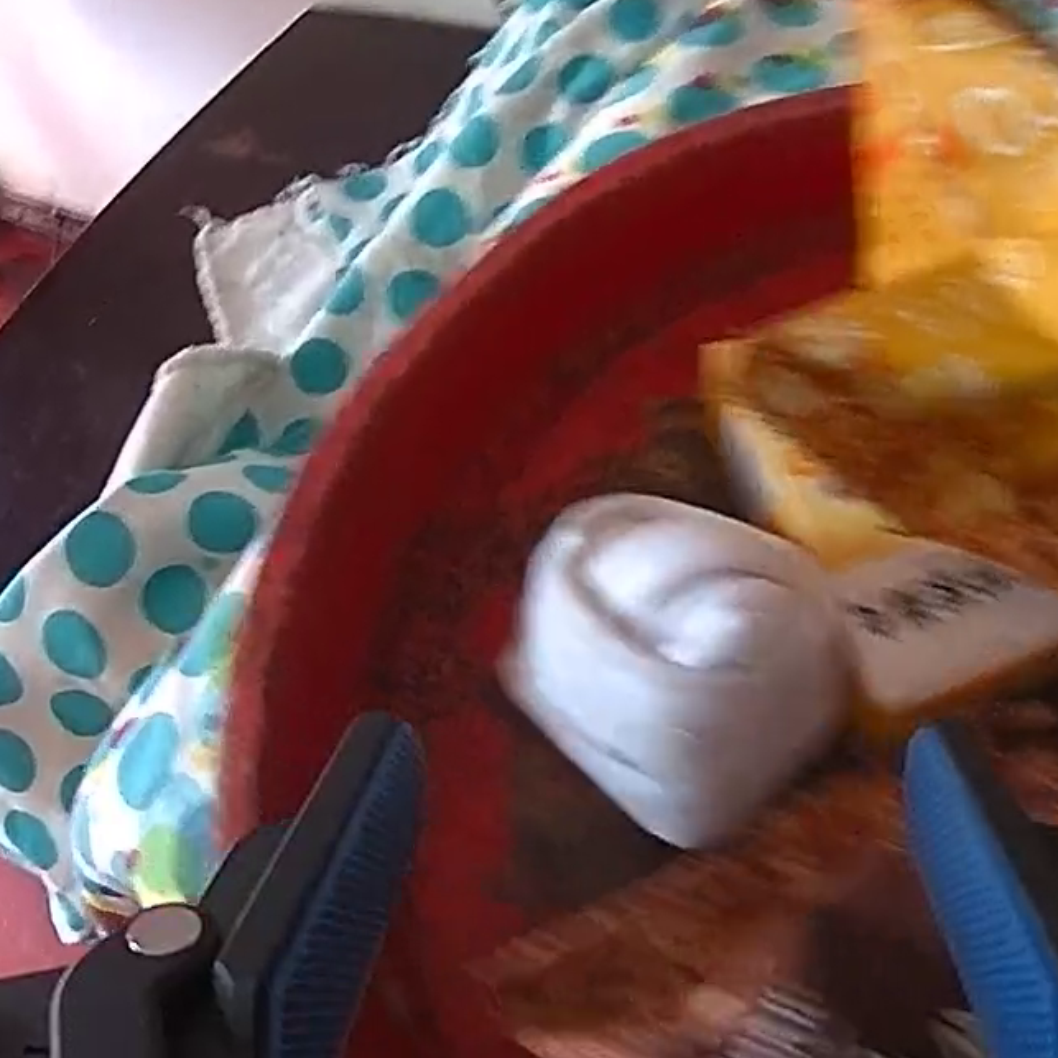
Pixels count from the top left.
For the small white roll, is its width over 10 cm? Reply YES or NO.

NO

